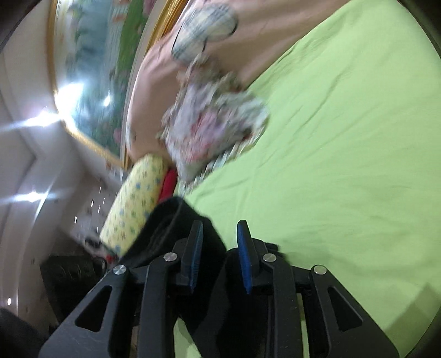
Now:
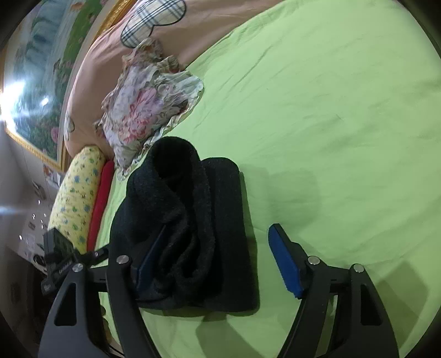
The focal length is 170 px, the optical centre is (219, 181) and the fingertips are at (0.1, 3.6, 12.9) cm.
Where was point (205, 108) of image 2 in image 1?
[270, 146]
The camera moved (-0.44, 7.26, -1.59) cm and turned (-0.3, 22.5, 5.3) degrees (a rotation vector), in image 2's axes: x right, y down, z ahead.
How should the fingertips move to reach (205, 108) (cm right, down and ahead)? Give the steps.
In image 1: (270, 146)
Lens distortion: too large to triangulate
Depth ≈ 29.5 cm
Right of the camera ≈ -2.6 cm
Down from the camera ≈ -13.6 cm
Offset = (right, down, depth) − fingertips = (-2.6, -13.6, 29.5) − (0.1, 3.6, 12.9) = (-2.7, -17.2, 16.6) cm
Between the fingers? no
